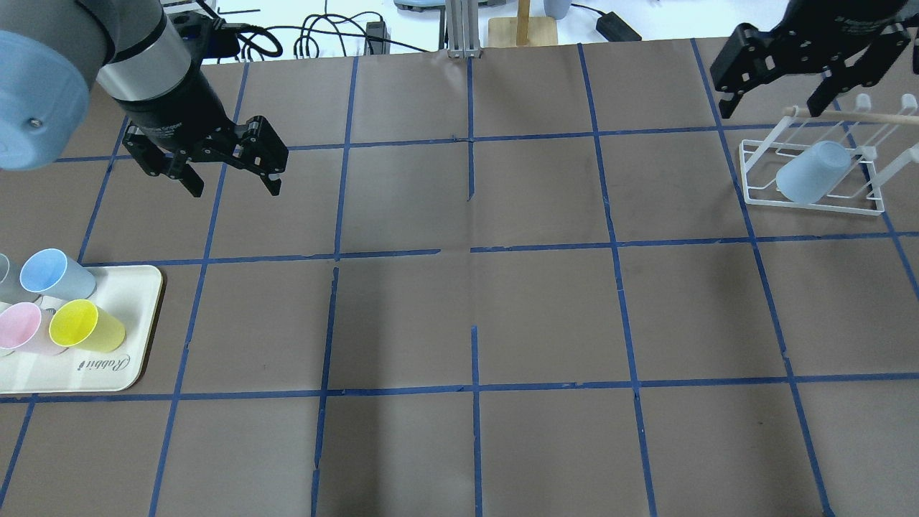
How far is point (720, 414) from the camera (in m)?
0.749
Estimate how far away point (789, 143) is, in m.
0.921
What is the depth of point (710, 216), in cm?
88.2
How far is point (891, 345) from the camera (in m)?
0.776
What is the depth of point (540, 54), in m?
1.060
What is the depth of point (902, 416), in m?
0.741
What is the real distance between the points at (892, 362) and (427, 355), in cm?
71.7
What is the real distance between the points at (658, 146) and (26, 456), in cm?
118.0
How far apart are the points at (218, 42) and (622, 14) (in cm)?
102.5
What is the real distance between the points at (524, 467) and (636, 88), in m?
0.750
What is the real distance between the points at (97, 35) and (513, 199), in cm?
68.4
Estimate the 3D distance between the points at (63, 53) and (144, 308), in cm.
68.9
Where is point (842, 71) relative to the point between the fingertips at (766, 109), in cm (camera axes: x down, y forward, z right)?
-1.3, -7.3, 2.5
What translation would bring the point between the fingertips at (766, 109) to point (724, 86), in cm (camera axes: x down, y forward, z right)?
-0.9, -4.5, -6.8
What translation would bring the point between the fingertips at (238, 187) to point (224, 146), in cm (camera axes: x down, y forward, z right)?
-3.0, -8.0, 2.2
